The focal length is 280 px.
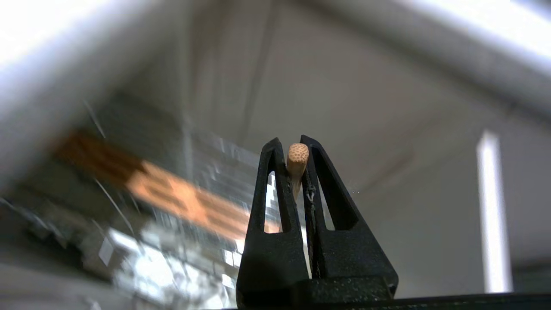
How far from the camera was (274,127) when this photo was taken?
1.817ft

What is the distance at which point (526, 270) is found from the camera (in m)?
0.610

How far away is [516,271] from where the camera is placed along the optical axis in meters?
0.626

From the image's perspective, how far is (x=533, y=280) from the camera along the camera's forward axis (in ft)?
1.947
